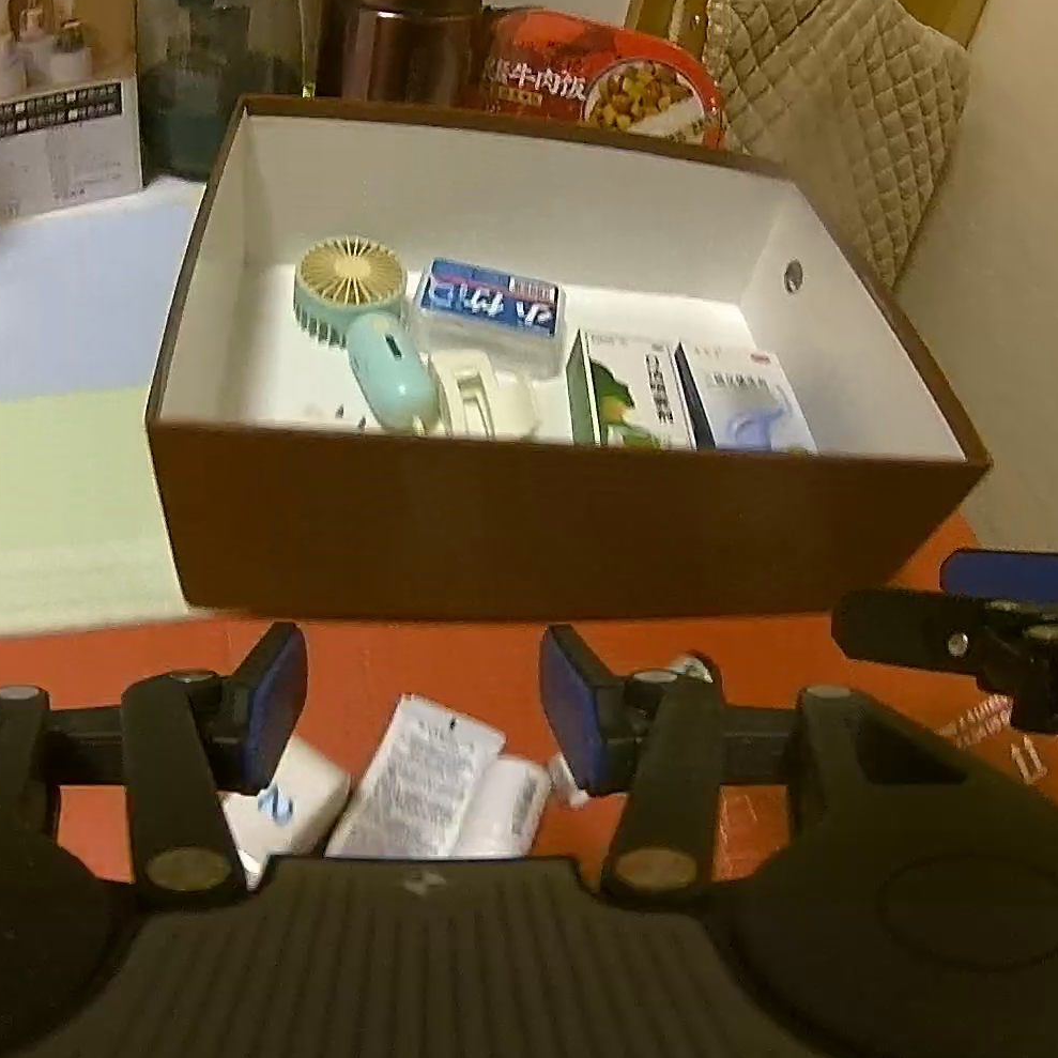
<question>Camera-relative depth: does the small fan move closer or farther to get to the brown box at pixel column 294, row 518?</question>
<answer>closer</answer>
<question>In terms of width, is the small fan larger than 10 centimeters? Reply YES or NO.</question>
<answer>NO</answer>
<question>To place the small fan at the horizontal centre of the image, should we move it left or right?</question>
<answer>right</answer>
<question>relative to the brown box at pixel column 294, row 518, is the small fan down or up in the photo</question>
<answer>up</answer>
